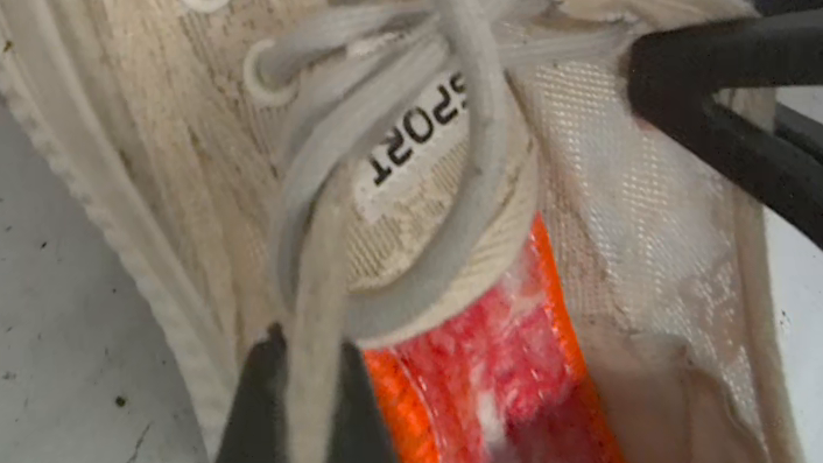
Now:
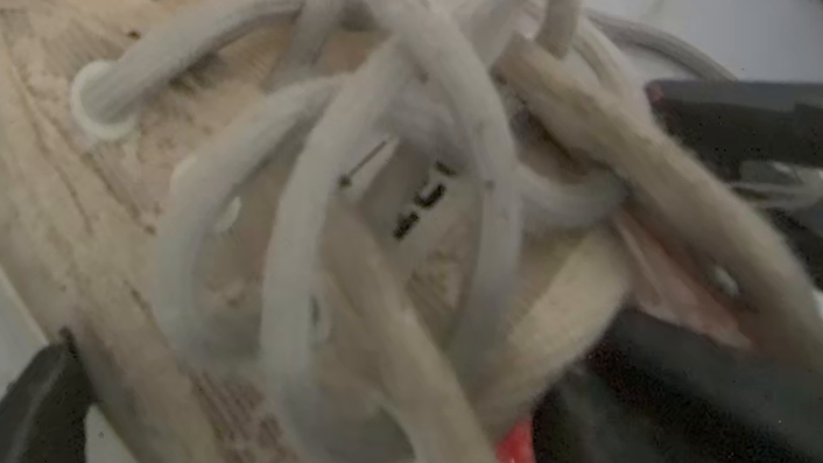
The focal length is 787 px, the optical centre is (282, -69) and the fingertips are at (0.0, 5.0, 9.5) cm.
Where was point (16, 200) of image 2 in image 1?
[108, 43]
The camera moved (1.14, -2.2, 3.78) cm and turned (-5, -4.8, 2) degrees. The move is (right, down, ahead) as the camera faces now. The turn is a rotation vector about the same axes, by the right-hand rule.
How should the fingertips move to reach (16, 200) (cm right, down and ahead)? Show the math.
In image 1: (108, 43)
Lens distortion: small
Corrected for the turn = (108, 43) rotated by (5, 4.8, -2) degrees = (180, -23)
Shift in y = -23 - 200 = -223 px
Pixels from centre = -23 - (-69) = 46 px
Depth = (focal length · move down - pixels from centre · move ahead) / shift = (787 · (-2.2) - 46 · 3.78) / (-223) = (-1731.4 - 173.88) / (-223) = -1905.28 / (-223) = 8.5 cm
Right of the camera ≈ -2.9 cm
Down from the camera ≈ 2.7 cm
Offset = (right, down, depth) - fingertips = (-2.9, 2.7, 8.5) - (0.0, 5.0, 9.5) = (-2.9, -2.3, -1.0) cm
Would the fingertips close on that exact spot? no
